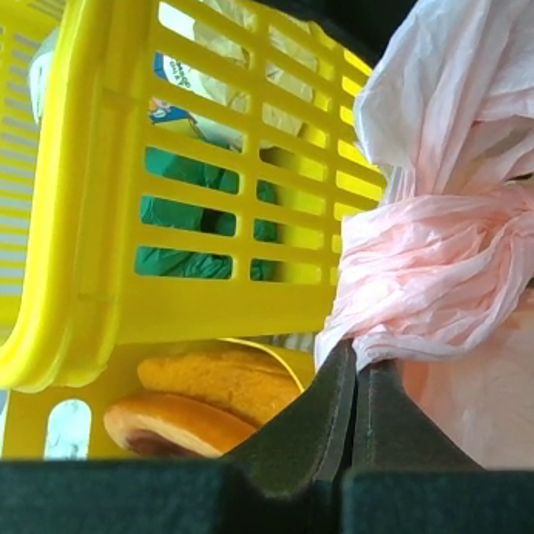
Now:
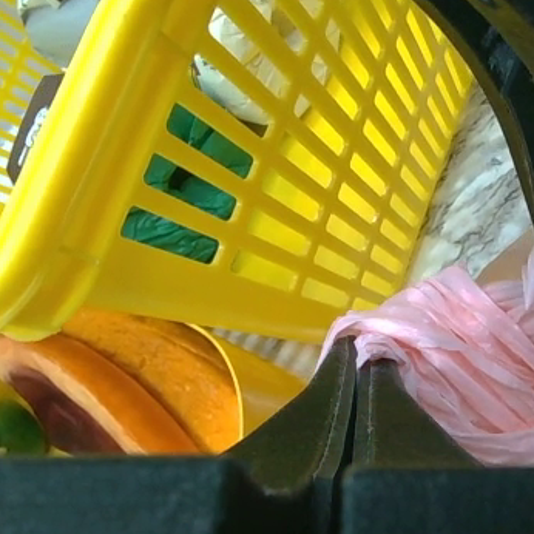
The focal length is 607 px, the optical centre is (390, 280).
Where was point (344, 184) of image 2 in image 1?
[339, 172]
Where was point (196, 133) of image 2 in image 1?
[211, 175]
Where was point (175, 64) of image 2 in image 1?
[130, 112]
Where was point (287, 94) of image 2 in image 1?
[252, 107]
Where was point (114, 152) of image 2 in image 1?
[100, 201]
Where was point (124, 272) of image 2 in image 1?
[148, 304]
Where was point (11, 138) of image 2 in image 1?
hidden
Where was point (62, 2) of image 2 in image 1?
hidden
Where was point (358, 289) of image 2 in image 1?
hidden
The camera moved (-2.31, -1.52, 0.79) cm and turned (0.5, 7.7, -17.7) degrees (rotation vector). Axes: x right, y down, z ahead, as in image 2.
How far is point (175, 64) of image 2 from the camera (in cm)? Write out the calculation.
In image 1: (130, 112)
Lens distortion: small
Corrected for the turn = (130, 112) rotated by (-0.5, -7.7, 17.7) degrees = (98, 19)
Parallax in x = 98 − 175 = -77 px
Pixels from centre = 98 − 390 = -292 px
Depth = (focal length × move right − pixels from centre × move ahead) / parallax = (607 × (-2.31) − (-292) × 0.79) / (-77) = (-1402.17 − (-230.68)) / (-77) = -1171.49 / (-77) = 15.2 cm
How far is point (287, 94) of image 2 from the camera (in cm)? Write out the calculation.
In image 1: (252, 107)
Lens distortion: small
Corrected for the turn = (252, 107) rotated by (-0.5, -7.7, 17.7) degrees = (226, 59)
Parallax in x = 226 − 287 = -61 px
Pixels from centre = 226 − 390 = -164 px
Depth = (focal length × move right − pixels from centre × move ahead) / parallax = (607 × (-2.31) − (-164) × 0.79) / (-61) = (-1402.17 − (-129.56)) / (-61) = -1272.61 / (-61) = 20.9 cm
